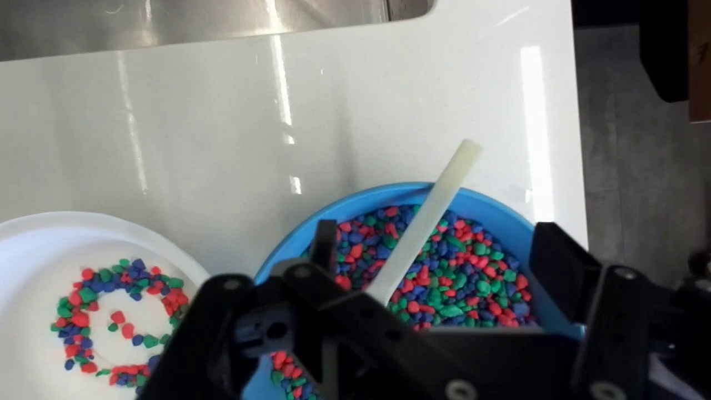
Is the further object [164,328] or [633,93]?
[633,93]

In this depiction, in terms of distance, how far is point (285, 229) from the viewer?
25.3cm

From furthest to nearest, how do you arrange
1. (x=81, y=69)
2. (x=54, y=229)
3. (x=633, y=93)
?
1. (x=633, y=93)
2. (x=81, y=69)
3. (x=54, y=229)

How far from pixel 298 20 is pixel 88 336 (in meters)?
0.322

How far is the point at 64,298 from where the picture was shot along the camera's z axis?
0.791 ft

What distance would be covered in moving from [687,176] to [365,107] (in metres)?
1.395

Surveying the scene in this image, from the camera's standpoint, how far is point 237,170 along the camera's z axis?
0.247 m

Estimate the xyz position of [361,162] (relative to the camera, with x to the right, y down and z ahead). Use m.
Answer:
(0.002, -0.024, 0.253)

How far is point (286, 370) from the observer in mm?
221

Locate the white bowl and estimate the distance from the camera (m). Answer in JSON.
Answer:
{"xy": [84, 226], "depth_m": 0.190}

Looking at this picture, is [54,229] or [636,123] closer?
[54,229]

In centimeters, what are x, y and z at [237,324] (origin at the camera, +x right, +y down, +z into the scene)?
(-2.8, 2.9, 9.6)

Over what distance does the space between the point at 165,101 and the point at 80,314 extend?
0.137 meters

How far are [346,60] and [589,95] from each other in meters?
1.169

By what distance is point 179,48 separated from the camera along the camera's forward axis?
0.775ft

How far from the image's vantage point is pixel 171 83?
9.36 inches

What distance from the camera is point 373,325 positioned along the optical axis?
0.290ft

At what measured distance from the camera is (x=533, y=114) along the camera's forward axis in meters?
0.260
